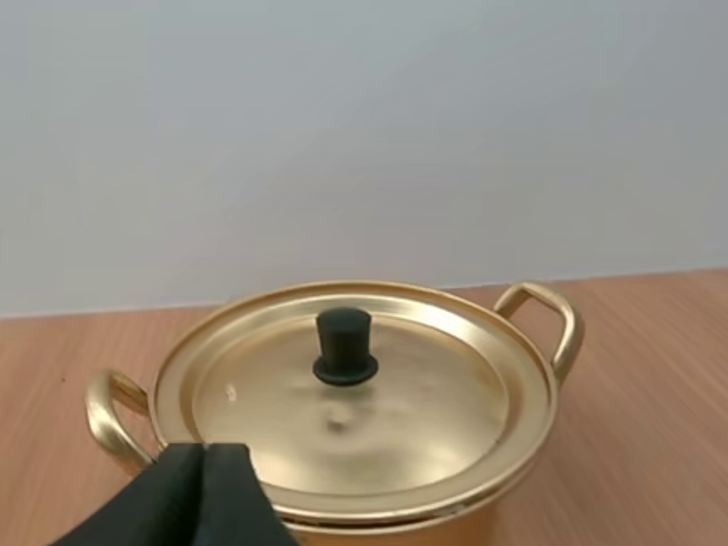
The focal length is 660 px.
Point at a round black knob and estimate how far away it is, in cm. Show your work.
Pixel: (346, 363)
Opposite edges: (346, 307), (346, 385)
Apparent size = 385 − 307 = 78 px
True size ≈ 3.2 cm
Distance = focal length × true size ÷ apparent size = 660 × 3.2 ÷ 78 = 27.1 cm
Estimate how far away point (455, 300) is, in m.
0.320
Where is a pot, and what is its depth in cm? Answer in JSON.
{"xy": [391, 408], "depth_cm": 25.6}
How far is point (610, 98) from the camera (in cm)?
44.3
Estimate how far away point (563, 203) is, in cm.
47.7
